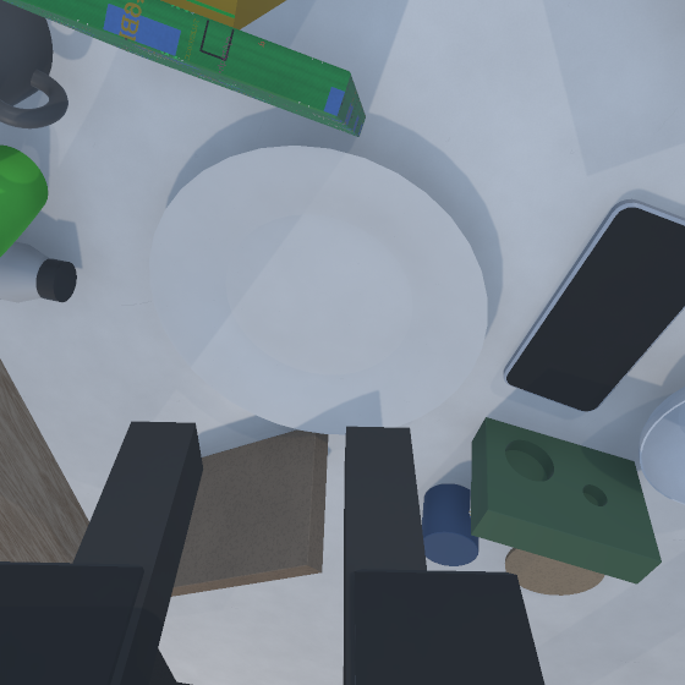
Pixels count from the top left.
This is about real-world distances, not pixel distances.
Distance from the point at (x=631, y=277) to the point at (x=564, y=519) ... 0.17m
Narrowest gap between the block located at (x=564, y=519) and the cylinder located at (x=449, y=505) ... 0.05m
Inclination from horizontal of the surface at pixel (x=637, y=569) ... 0 deg
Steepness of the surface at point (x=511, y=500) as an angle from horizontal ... 90 deg
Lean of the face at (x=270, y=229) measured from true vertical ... 90 deg
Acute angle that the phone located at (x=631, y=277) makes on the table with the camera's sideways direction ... 73 deg
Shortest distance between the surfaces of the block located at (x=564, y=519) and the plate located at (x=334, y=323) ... 0.05m
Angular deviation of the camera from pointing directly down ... 39 deg
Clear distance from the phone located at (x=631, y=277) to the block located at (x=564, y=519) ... 0.04m
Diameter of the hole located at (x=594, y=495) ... 0.02m
